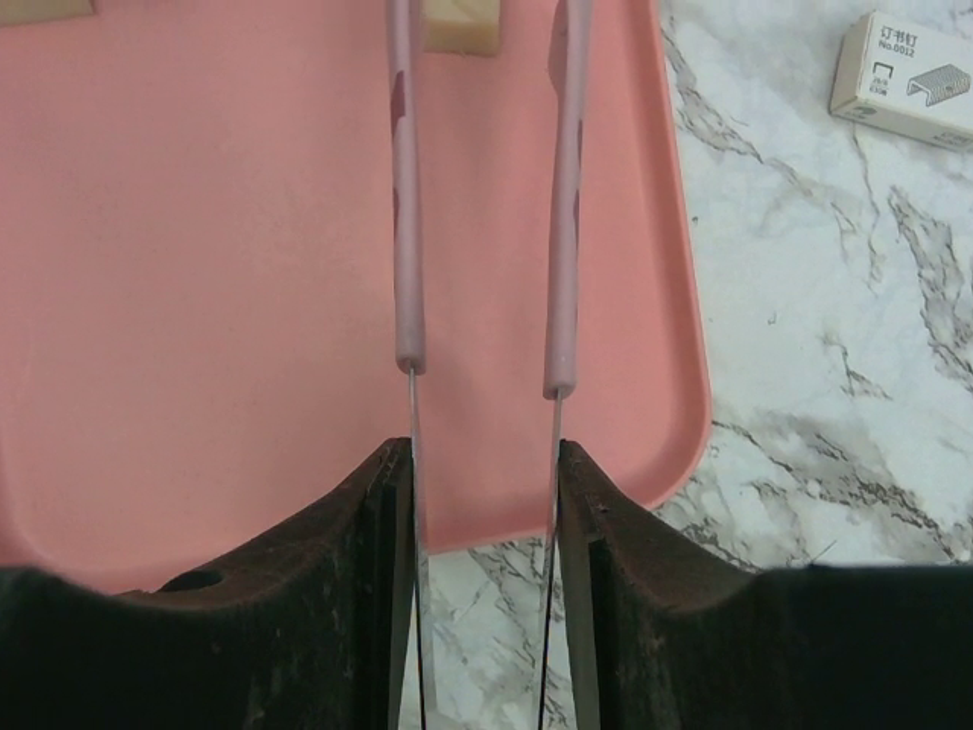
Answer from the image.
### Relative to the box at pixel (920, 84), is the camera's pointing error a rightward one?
No

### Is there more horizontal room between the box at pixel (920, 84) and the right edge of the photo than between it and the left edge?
No

